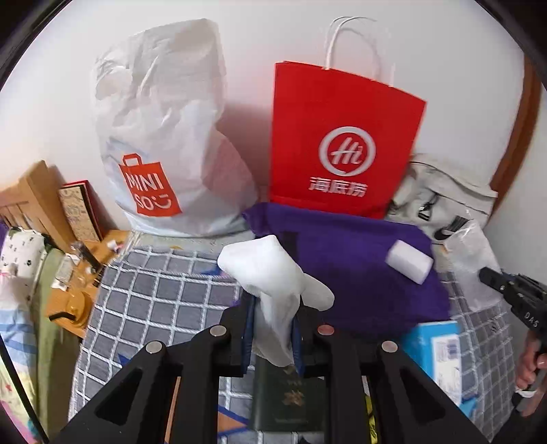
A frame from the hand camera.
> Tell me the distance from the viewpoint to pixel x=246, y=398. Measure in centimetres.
Approx. 19.7 cm
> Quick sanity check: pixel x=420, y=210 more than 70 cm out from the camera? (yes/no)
No
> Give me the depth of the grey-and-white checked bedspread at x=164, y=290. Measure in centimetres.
Approx. 28.2 cm
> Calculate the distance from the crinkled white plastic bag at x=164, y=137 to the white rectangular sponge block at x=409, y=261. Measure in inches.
Approx. 15.4 in
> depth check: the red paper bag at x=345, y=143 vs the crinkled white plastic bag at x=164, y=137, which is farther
The red paper bag
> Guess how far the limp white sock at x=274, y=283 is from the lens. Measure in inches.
Approx. 3.6 in
